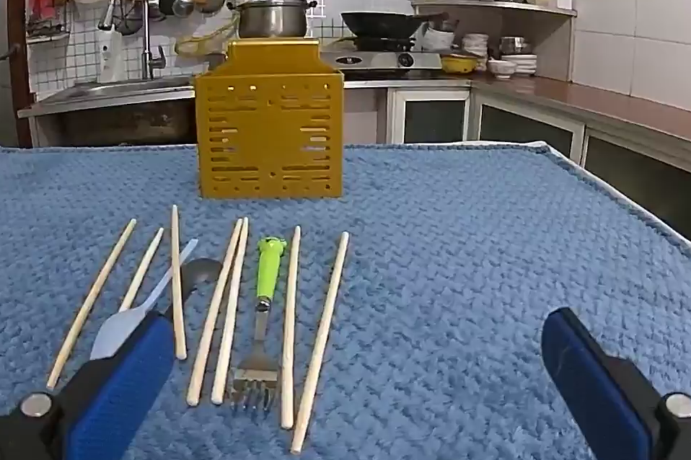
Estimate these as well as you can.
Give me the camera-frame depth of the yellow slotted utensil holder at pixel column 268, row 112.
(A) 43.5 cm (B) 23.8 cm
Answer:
A
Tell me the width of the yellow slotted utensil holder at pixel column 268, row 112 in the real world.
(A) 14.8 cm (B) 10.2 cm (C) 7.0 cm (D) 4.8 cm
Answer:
A
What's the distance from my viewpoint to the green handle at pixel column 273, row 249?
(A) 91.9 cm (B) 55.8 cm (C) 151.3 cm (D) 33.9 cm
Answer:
D
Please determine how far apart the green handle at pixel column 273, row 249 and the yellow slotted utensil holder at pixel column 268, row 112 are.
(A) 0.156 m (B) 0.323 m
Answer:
A
